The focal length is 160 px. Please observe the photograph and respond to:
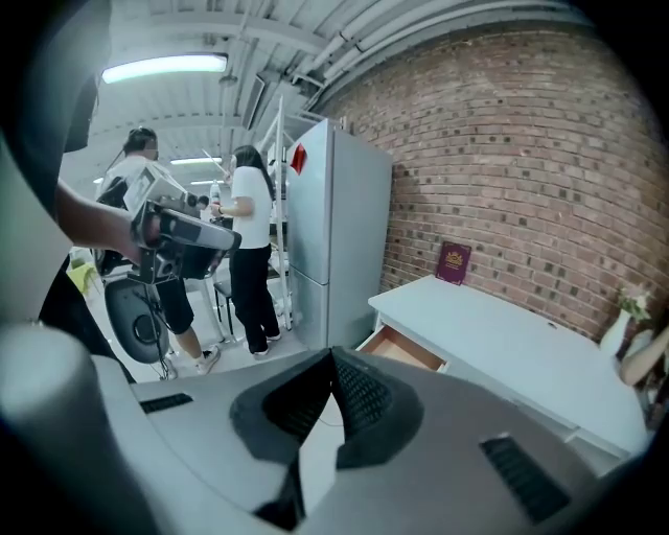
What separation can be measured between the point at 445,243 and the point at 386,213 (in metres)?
0.431

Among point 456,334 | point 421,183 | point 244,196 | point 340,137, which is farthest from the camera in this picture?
point 421,183

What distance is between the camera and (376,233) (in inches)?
39.92

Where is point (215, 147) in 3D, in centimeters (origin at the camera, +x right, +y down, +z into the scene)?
(-262.0, -270.0, 249.8)

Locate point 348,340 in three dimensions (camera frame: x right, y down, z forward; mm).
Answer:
(112, 553, 1180)

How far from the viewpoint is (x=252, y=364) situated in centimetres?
102.3

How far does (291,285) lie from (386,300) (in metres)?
0.838

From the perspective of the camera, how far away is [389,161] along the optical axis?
898 millimetres

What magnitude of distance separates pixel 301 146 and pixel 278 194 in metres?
0.389

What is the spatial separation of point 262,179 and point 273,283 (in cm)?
166.0

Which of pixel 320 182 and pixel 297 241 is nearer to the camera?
pixel 320 182

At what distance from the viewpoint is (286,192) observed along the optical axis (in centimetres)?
102.1

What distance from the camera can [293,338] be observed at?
4.409ft

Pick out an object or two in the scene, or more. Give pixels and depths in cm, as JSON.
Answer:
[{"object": "drawer", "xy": [402, 350], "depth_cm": 61.9}]

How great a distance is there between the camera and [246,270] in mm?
859

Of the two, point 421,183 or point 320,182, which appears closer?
point 320,182

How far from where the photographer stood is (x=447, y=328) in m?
0.443

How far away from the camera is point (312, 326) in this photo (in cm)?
106.0
